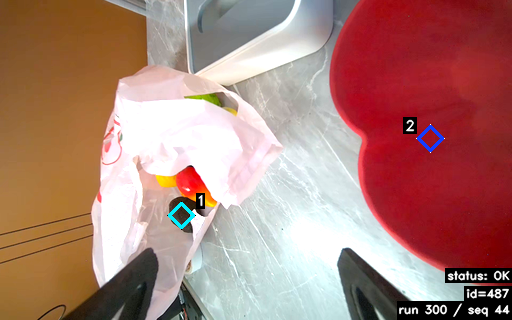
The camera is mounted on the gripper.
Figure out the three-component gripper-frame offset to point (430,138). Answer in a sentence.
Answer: Head 11.5 centimetres right, 4.5 centimetres up and 4.3 centimetres forward.
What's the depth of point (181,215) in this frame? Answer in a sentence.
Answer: Point (181,215) sits about 35.5 centimetres away.
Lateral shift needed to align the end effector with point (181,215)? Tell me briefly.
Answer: Maybe 13.3 centimetres left.
